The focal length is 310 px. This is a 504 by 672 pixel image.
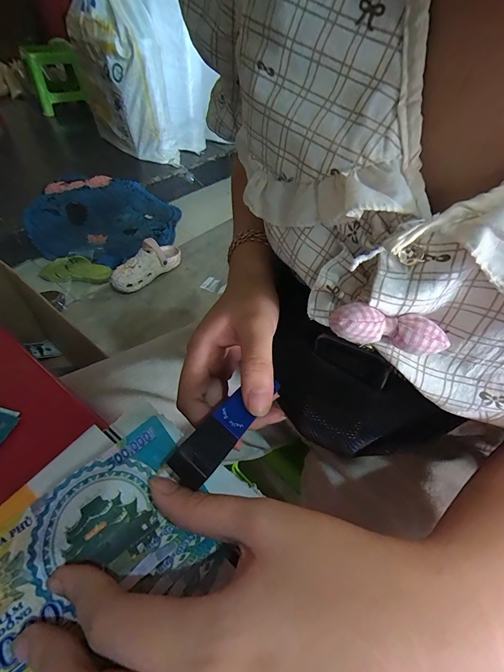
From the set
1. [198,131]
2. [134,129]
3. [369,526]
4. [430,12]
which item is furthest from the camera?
[198,131]

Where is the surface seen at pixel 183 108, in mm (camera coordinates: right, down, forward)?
(-297, -981, 1334)

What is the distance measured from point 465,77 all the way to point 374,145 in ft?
0.127

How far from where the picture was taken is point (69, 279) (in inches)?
38.51

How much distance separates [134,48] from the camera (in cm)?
105.9

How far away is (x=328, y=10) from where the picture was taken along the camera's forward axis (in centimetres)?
14.0

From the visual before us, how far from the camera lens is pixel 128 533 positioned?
0.498 feet

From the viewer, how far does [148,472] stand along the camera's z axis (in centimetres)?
16.6

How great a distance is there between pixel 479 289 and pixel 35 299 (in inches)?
35.07

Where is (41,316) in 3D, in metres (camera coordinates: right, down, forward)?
(-0.531, -0.049, 0.781)

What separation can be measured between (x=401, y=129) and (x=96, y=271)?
1.068 meters

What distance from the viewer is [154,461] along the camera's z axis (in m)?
0.168

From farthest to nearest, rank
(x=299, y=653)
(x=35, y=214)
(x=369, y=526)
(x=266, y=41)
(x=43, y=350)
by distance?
1. (x=35, y=214)
2. (x=43, y=350)
3. (x=369, y=526)
4. (x=266, y=41)
5. (x=299, y=653)

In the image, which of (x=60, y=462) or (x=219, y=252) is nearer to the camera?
(x=60, y=462)

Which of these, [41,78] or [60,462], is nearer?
[60,462]

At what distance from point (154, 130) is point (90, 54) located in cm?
29.7

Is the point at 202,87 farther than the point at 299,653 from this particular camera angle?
Yes

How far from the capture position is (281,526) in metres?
0.123

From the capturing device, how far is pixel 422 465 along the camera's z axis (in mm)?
261

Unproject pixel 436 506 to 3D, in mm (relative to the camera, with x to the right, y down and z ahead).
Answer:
(141, 130, 235)

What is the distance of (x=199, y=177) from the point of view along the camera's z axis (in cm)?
143.2

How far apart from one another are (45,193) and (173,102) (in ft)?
2.074

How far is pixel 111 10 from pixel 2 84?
1213 mm
